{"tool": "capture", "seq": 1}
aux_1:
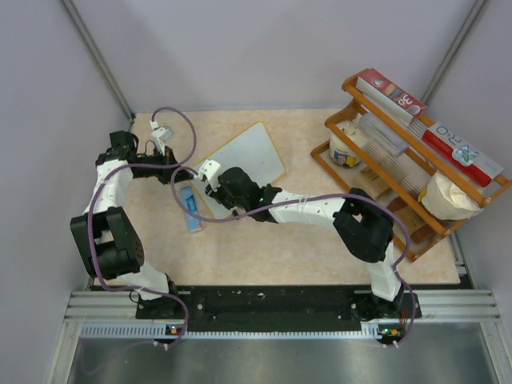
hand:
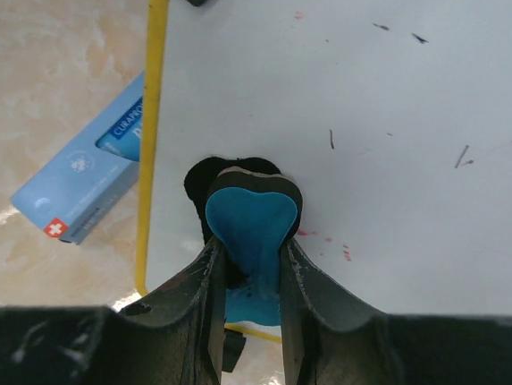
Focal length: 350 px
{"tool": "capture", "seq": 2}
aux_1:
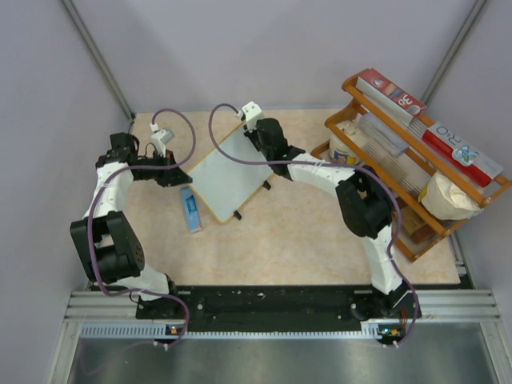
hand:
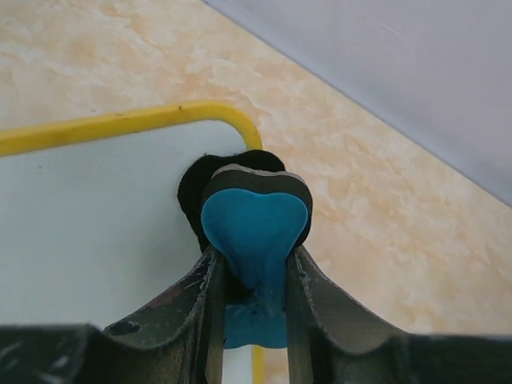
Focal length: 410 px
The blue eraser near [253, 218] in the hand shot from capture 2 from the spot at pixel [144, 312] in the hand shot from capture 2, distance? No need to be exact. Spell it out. five centimetres
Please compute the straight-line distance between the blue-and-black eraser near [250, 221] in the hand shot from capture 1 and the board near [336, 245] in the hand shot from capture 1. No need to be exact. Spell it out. six centimetres
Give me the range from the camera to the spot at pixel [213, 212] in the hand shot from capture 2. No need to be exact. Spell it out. twelve centimetres
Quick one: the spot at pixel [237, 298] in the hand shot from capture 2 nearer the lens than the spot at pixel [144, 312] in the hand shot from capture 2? nope
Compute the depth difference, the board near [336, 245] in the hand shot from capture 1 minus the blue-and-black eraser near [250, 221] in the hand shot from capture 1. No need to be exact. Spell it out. four centimetres
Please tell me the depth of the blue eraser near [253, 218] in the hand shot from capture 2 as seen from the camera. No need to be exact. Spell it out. twelve centimetres
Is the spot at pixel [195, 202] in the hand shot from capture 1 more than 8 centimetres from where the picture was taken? yep
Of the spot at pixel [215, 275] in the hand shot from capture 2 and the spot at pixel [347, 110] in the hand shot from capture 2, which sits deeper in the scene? the spot at pixel [347, 110] in the hand shot from capture 2
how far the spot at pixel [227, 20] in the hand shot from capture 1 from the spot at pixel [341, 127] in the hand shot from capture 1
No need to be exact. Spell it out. five centimetres
